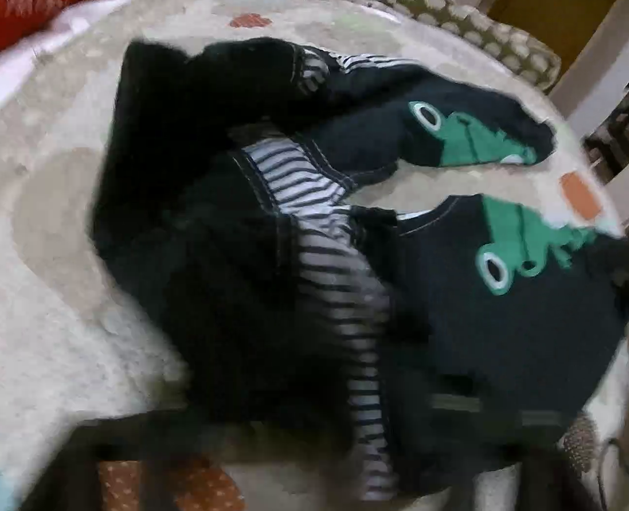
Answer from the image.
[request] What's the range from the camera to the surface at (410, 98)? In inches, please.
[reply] Roughly 7.3 in from the viewpoint.
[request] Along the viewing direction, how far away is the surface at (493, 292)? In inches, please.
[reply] About 5.7 in.
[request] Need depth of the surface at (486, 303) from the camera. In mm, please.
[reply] The depth is 138 mm.
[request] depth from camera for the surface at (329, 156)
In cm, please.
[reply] 15.1 cm.
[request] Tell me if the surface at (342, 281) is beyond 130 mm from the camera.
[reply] No
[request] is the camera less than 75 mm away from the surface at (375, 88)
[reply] No
